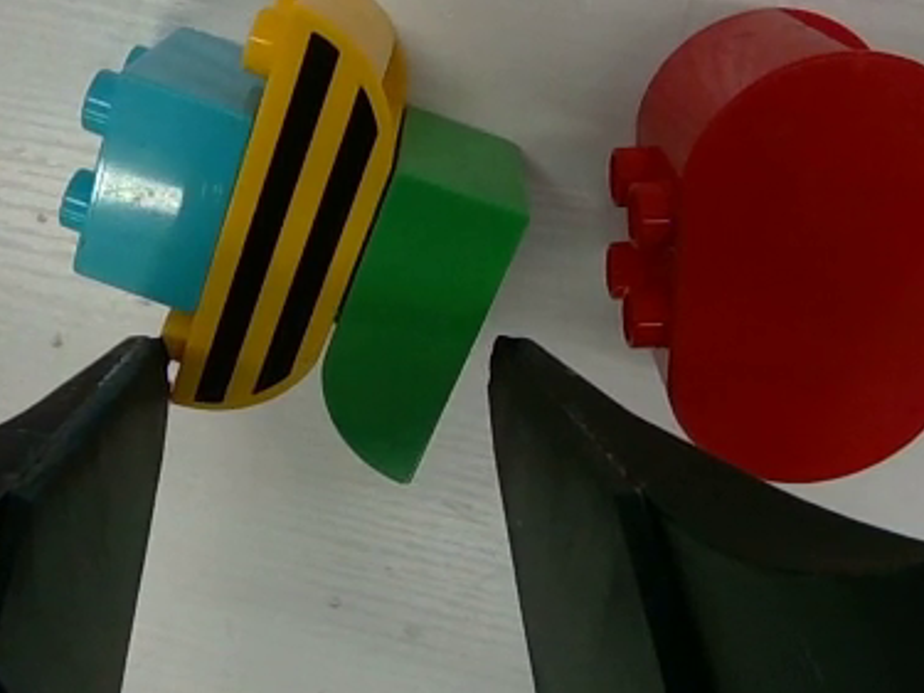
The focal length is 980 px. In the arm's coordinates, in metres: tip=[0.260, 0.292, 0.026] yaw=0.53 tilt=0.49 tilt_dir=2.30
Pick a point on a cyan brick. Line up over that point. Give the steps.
Cyan brick: at (146, 193)
Where the gripper would land: (324, 359)
Offset right in the picture ≈ -0.024 m
Offset up in the picture ≈ 0.029 m
Picture right, in the arm's axes = (cos(yaw), sin(yaw)) = (cos(0.53), sin(0.53)) = (0.863, 0.506)
Picture up, in the arm's axes = (-sin(yaw), cos(yaw)) = (-0.506, 0.863)
Move = offset right * picture right + offset up * picture up = -0.024 * (0.863, 0.506) + 0.029 * (-0.506, 0.863) = (-0.035, 0.013) m
Target = tip + move = (0.260, 0.292) + (-0.035, 0.013) = (0.225, 0.305) m
Distance to move = sqrt((-0.035)^2 + 0.013^2) = 0.037 m
Already lined up (within 0.02 m)? 0.037 >= 0.02, so no
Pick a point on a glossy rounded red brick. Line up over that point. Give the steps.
Glossy rounded red brick: at (814, 265)
Where the gripper would land: (324, 359)
Offset right in the picture ≈ 0.065 m
Offset up in the picture ≈ 0.022 m
Picture right, in the arm's axes = (cos(yaw), sin(yaw)) = (cos(0.53), sin(0.53)) = (0.863, 0.506)
Picture up, in the arm's axes = (-sin(yaw), cos(yaw)) = (-0.506, 0.863)
Move = offset right * picture right + offset up * picture up = 0.065 * (0.863, 0.506) + 0.022 * (-0.506, 0.863) = (0.045, 0.052) m
Target = tip + move = (0.260, 0.292) + (0.045, 0.052) = (0.305, 0.344) m
Distance to move = sqrt(0.045^2 + 0.052^2) = 0.069 m
Already lined up (within 0.02 m)? 0.069 >= 0.02, so no
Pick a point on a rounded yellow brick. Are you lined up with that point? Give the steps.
Rounded yellow brick: at (296, 203)
Where the gripper would land: (324, 359)
Offset right in the picture ≈ -0.003 m
Offset up in the picture ≈ 0.028 m
Picture right, in the arm's axes = (cos(yaw), sin(yaw)) = (cos(0.53), sin(0.53)) = (0.863, 0.506)
Picture up, in the arm's axes = (-sin(yaw), cos(yaw)) = (-0.506, 0.863)
Move = offset right * picture right + offset up * picture up = -0.003 * (0.863, 0.506) + 0.028 * (-0.506, 0.863) = (-0.017, 0.023) m
Target = tip + move = (0.260, 0.292) + (-0.017, 0.023) = (0.243, 0.315) m
Distance to move = sqrt((-0.017)^2 + 0.023^2) = 0.029 m
Lined up (within 0.02 m)? 0.029 >= 0.02, so no
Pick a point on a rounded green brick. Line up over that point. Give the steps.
Rounded green brick: at (429, 274)
Where the gripper would land: (324, 359)
Offset right in the picture ≈ 0.016 m
Offset up in the picture ≈ 0.019 m
Picture right, in the arm's axes = (cos(yaw), sin(yaw)) = (cos(0.53), sin(0.53)) = (0.863, 0.506)
Picture up, in the arm's axes = (-sin(yaw), cos(yaw)) = (-0.506, 0.863)
Move = offset right * picture right + offset up * picture up = 0.016 * (0.863, 0.506) + 0.019 * (-0.506, 0.863) = (0.004, 0.024) m
Target = tip + move = (0.260, 0.292) + (0.004, 0.024) = (0.264, 0.316) m
Distance to move = sqrt(0.004^2 + 0.024^2) = 0.024 m
Already lined up (within 0.02 m)? 0.024 >= 0.02, so no
